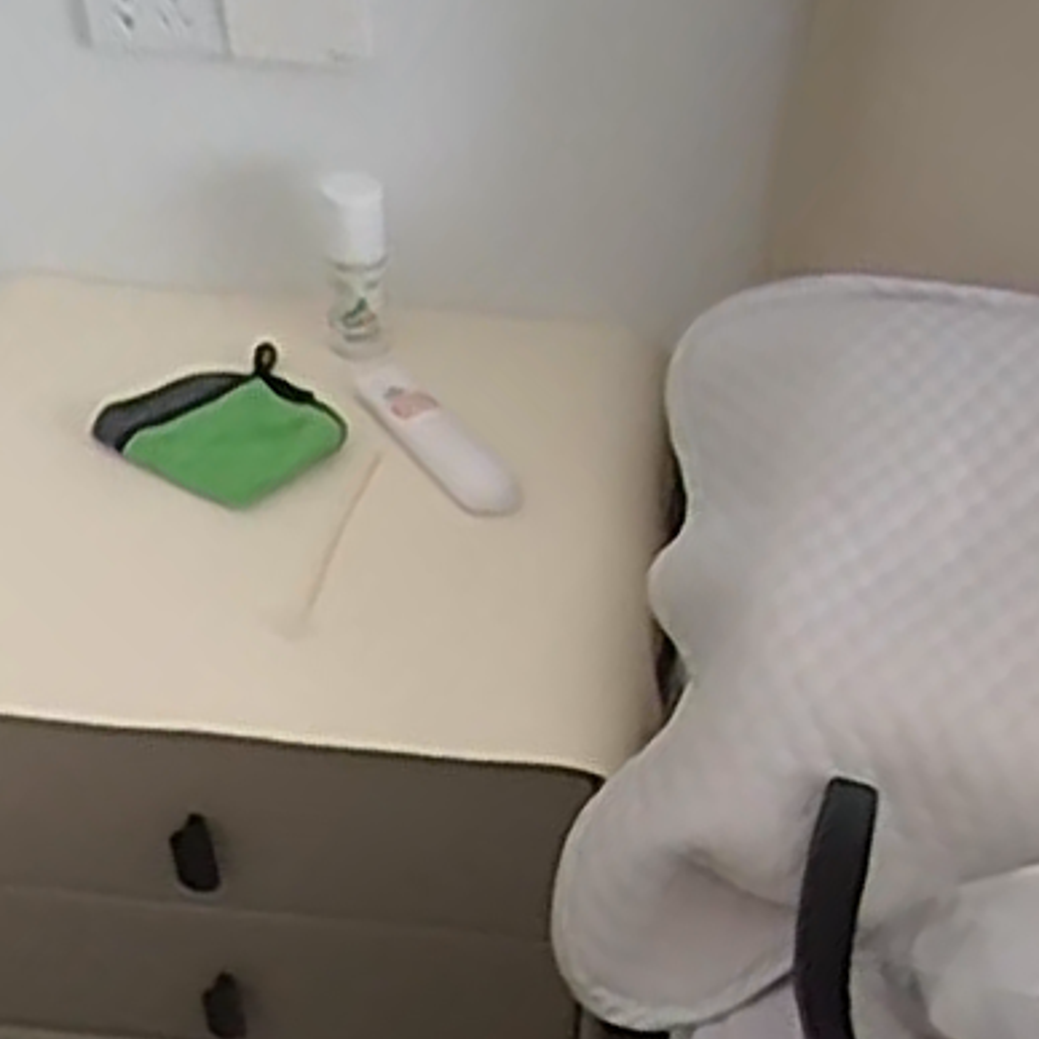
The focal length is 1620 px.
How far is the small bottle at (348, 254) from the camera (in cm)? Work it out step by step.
Endpoints: (349, 170), (363, 358)
Real size ≈ 12.0 cm
Apparent size = sqrt((363 - 349)^2 + (358 - 170)^2) = 189 px
Depth = focal length * real size / apparent size = 1620 * 12.0 / 189 = 102.9 cm
